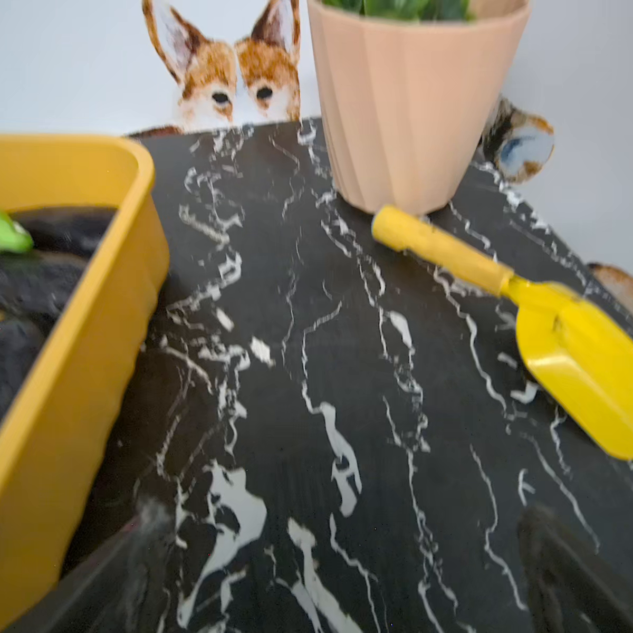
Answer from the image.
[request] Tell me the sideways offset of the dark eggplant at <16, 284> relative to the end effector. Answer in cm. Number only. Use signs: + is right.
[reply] -17.6
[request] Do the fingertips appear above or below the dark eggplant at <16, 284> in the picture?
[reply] below
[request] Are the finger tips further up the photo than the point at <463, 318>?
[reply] no
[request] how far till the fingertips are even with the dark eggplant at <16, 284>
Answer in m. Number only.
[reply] 0.112
